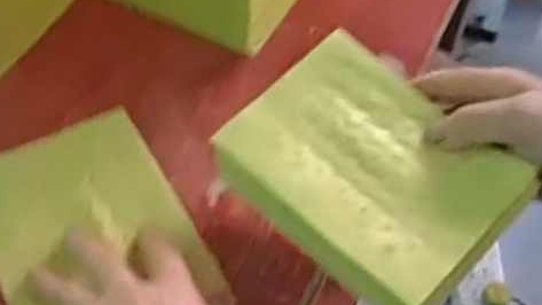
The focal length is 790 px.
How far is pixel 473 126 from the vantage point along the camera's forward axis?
47.0 centimetres

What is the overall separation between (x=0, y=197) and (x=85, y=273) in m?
0.097

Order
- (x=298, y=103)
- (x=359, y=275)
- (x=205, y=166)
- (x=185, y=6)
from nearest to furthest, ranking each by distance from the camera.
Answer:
(x=359, y=275) < (x=298, y=103) < (x=205, y=166) < (x=185, y=6)

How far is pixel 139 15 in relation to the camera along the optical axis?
1.986 feet

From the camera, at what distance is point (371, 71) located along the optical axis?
1.666ft

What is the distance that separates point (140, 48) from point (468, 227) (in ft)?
0.896

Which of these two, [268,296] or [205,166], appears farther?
[205,166]

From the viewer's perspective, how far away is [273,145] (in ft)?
1.559

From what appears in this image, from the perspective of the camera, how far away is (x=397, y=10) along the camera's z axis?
0.689 meters

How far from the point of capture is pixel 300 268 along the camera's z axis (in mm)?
495

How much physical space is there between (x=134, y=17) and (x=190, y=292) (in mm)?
253

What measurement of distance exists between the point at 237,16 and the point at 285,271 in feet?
0.663

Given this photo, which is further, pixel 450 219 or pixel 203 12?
pixel 203 12

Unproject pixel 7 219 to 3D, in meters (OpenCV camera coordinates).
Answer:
(-0.169, 0.043, 0.502)

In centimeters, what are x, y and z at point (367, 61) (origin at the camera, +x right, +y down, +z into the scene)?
(6.2, -5.9, 51.1)

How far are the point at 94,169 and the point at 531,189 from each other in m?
0.275

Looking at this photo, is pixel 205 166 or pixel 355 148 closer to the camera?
pixel 355 148

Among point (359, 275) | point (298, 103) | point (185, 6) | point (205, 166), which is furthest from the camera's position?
point (185, 6)

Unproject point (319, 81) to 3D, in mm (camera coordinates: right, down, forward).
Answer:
(31, -45, 504)

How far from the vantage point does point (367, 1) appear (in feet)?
2.230

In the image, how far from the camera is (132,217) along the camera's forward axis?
50.5 centimetres

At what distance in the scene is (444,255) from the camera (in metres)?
0.442

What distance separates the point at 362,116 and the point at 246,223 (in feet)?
0.352
